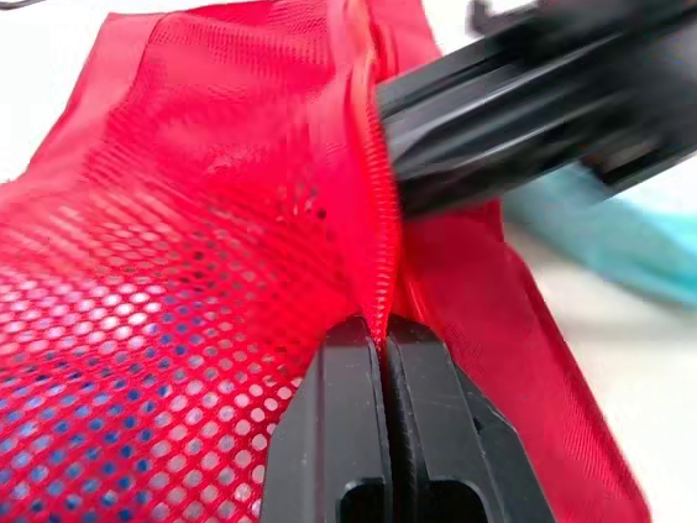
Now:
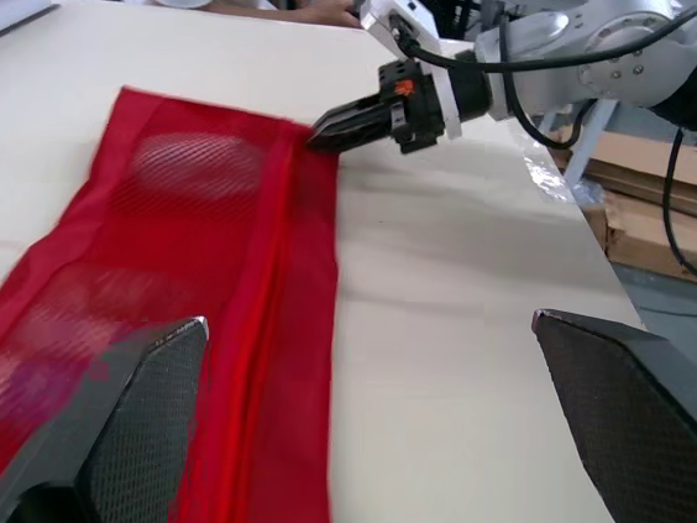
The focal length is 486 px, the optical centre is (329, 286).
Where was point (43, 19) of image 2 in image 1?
out of view
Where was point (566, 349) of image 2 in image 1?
on the gripper
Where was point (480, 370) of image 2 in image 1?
out of view
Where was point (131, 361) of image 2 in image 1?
on the gripper
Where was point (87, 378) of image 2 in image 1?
on the gripper
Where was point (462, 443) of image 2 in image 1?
out of view
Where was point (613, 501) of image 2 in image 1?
on the gripper
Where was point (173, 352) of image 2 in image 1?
on the gripper
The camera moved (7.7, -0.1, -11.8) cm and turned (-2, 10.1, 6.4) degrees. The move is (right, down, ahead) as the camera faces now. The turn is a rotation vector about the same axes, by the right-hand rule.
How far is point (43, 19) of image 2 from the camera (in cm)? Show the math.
In image 1: out of view, so can't triangulate
Depth ≈ 54.7 cm
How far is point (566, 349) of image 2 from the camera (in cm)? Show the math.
In image 1: it moves with the camera, so can't triangulate
Depth ≈ 9.1 cm
